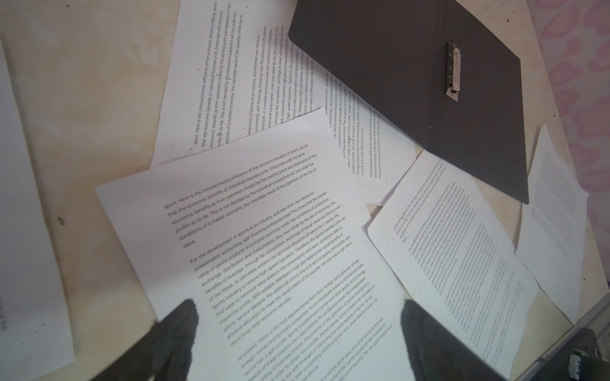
Question: Which half of a mirrored copy of this photo contains the metal clip, right or left?
Answer: Left.

Question: With col = 1 - int(2 * x / width), which index would the folder get, column 0 or column 1?
Answer: Column 0.

